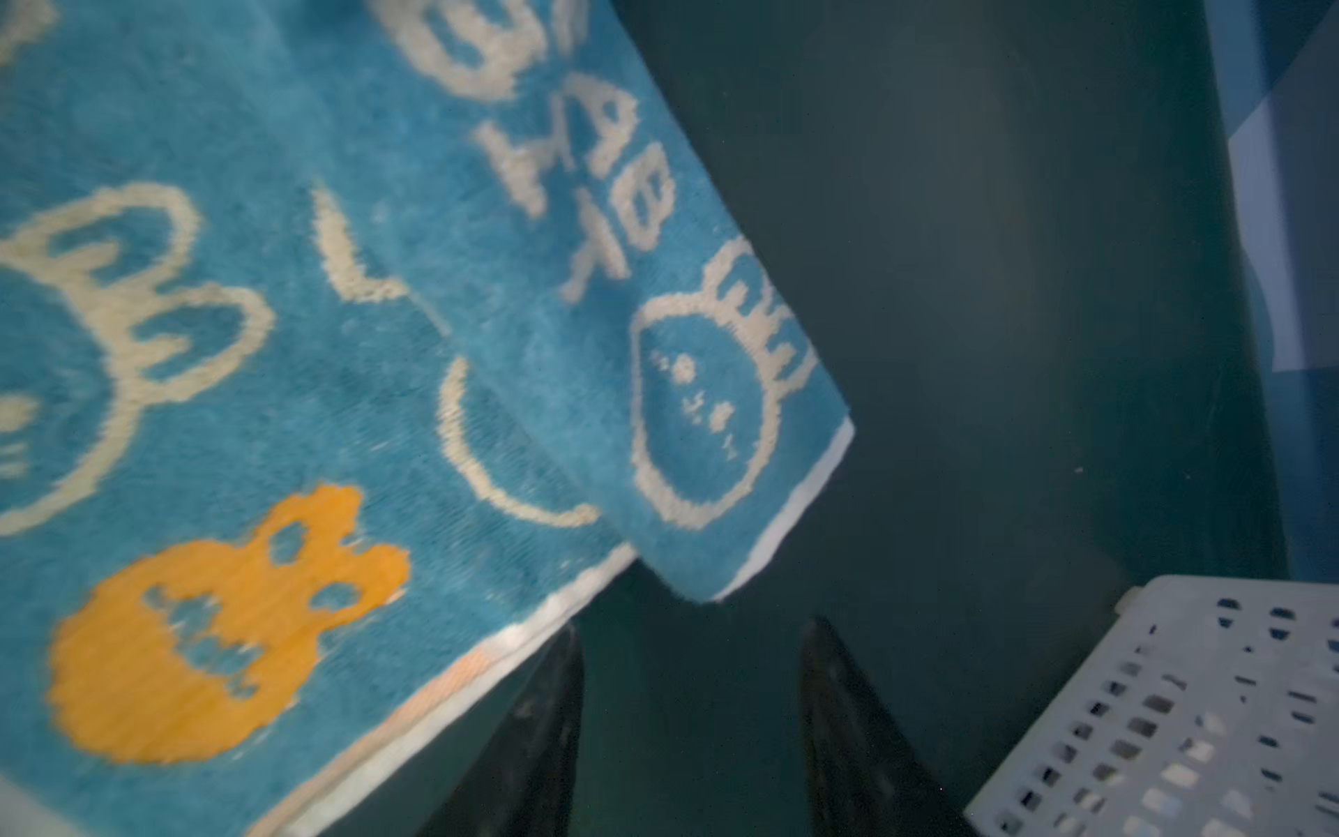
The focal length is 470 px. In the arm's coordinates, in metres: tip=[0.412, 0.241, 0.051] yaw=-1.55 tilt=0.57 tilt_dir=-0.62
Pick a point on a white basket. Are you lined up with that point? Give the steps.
White basket: at (1188, 736)
Where the gripper would land: (620, 584)
Gap right in the image ~ 0.178 m
Gap up in the image ~ -0.059 m
Image right, in the arm's axes = (cos(yaw), sin(yaw)) = (cos(-1.55), sin(-1.55)) = (0.021, -1.000)
Image up, in the arm's axes = (-sin(yaw), cos(yaw)) = (1.000, 0.021)
Move = gap right * image right + gap up * image up = 0.178 * (0.021, -1.000) + (-0.059) * (1.000, 0.021) = (-0.055, -0.179) m
Goal = tip + move = (0.412, 0.241) + (-0.055, -0.179) = (0.357, 0.062) m
Distance to move = sqrt((-0.055)**2 + (-0.179)**2) = 0.187 m
Lined up (within 0.02 m)? 0.187 >= 0.02, so no
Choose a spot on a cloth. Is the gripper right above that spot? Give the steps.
Cloth: at (411, 361)
Where the gripper would land: (620, 584)
Gap right in the image ~ -0.049 m
Gap up in the image ~ 0.055 m
Image right, in the arm's axes = (cos(yaw), sin(yaw)) = (cos(-1.55), sin(-1.55)) = (0.021, -1.000)
Image up, in the arm's axes = (-sin(yaw), cos(yaw)) = (1.000, 0.021)
Move = gap right * image right + gap up * image up = -0.049 * (0.021, -1.000) + 0.055 * (1.000, 0.021) = (0.054, 0.050) m
Goal = tip + move = (0.412, 0.241) + (0.054, 0.050) = (0.466, 0.291) m
Distance to move = sqrt(0.054**2 + 0.050**2) = 0.074 m
Lined up (within 0.02 m)? 0.074 >= 0.02, so no
